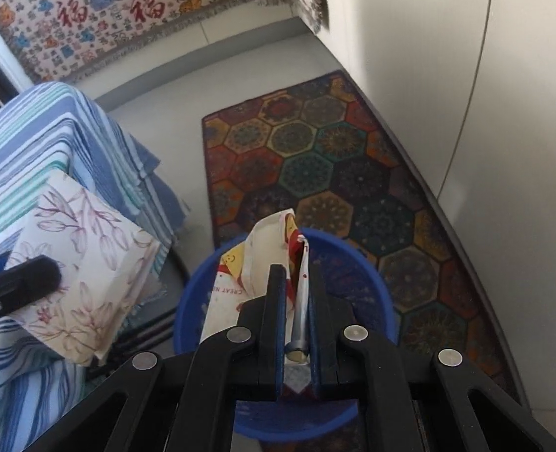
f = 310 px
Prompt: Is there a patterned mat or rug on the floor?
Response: Yes, a rug with a hexagonal pattern lies on the floor.

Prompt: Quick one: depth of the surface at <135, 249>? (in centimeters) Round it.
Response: Approx. 15 centimetres

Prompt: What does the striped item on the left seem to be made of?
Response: It seems to be made of fabric.

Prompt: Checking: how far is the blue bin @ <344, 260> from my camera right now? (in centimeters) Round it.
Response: Approx. 37 centimetres

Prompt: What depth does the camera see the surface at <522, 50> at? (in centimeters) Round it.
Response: Approx. 18 centimetres

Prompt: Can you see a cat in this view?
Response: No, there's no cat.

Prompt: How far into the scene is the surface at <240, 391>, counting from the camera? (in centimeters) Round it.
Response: Approx. 7 centimetres

